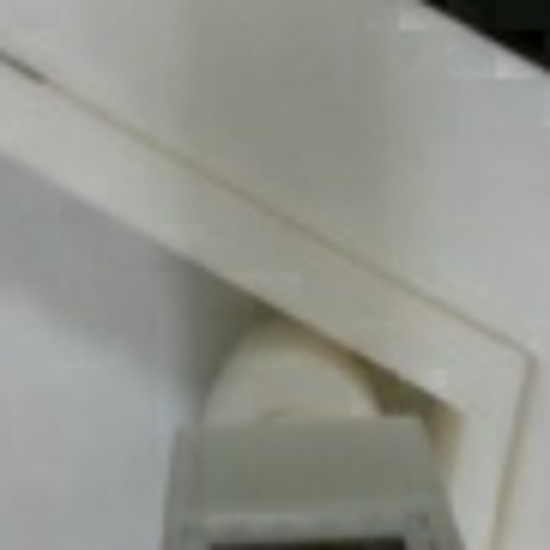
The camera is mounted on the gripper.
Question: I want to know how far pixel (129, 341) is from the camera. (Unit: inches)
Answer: 6.1

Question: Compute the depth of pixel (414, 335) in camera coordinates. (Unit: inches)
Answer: 5.0

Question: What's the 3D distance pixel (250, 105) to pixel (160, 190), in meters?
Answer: 0.014

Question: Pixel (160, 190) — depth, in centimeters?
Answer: 12.7

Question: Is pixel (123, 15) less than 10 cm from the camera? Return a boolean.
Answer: false

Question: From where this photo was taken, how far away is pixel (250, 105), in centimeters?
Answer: 12.7

